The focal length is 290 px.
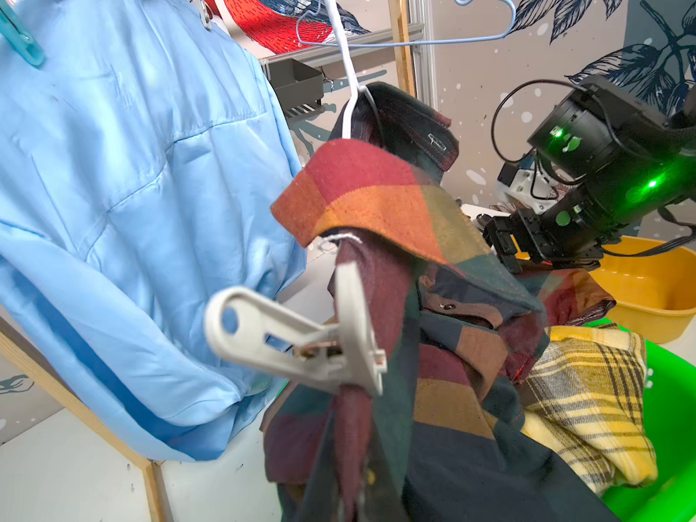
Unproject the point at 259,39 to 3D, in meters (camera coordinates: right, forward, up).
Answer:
(-0.182, 0.591, 0.426)

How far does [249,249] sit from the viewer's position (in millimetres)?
425

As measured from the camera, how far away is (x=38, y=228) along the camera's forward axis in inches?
6.32

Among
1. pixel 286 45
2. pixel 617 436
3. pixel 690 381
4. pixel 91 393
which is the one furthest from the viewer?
pixel 286 45

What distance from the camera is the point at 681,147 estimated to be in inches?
8.89

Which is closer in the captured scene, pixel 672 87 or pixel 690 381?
pixel 690 381

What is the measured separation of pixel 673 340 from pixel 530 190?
265 mm

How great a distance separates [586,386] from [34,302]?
0.423 metres

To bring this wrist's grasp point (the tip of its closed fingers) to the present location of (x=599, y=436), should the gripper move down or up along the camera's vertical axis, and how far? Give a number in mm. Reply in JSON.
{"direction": "down", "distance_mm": 83}

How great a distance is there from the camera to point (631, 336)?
11.50 inches

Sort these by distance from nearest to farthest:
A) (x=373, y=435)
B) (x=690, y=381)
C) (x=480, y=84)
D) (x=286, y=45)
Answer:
1. (x=373, y=435)
2. (x=690, y=381)
3. (x=286, y=45)
4. (x=480, y=84)

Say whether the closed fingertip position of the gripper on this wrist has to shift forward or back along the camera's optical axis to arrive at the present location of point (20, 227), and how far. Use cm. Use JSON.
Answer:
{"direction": "forward", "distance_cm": 5.8}

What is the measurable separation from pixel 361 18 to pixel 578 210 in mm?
669

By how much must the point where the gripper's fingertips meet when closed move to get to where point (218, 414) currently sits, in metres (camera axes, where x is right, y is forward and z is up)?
(-0.115, 0.168, -0.081)

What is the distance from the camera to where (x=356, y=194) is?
95 mm

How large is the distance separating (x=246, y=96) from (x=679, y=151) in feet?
1.473

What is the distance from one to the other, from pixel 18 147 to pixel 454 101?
867mm

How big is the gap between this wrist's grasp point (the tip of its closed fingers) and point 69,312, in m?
0.186

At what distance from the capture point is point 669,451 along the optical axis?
0.259 meters

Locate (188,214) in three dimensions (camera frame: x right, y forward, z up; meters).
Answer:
(-0.181, 0.327, 0.050)

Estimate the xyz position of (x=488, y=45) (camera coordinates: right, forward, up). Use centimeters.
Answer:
(32.2, 67.0, 46.3)

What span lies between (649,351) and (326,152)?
1.230 ft

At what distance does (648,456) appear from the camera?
245 mm

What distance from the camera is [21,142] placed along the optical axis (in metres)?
0.160

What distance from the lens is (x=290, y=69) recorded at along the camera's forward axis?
578mm

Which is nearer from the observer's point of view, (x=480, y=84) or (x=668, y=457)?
(x=668, y=457)

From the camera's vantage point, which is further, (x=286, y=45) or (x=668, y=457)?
(x=286, y=45)
